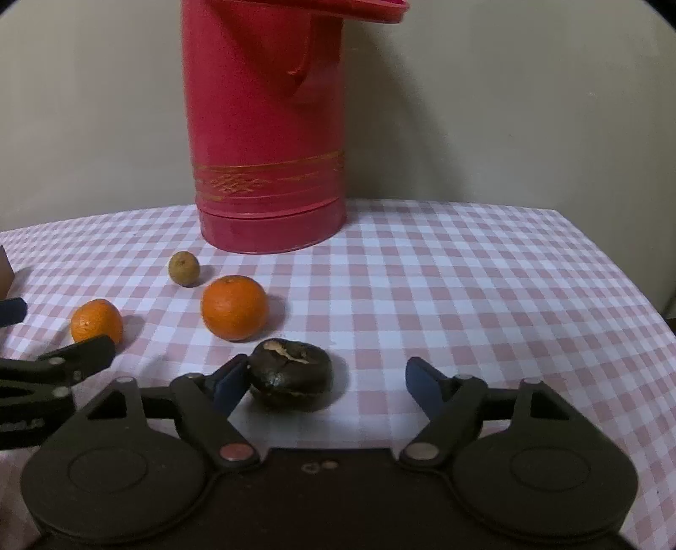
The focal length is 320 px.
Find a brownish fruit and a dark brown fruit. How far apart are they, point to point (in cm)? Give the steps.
Brownish fruit: pixel (184, 266), depth ≈ 22.0 cm
Dark brown fruit: pixel (290, 375), depth ≈ 12.2 cm
Offset in the image plane ≈ 10.7 cm
Depth offset = 22.0 - 12.2 = 9.8 cm
Total distance = √(offset in the image plane² + depth offset²) = √(10.7² + 9.8²) = 14.5 cm
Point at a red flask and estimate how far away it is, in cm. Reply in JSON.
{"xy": [261, 65], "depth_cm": 17.6}
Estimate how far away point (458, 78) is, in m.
0.292
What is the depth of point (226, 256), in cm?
26.4
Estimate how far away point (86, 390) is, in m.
0.145
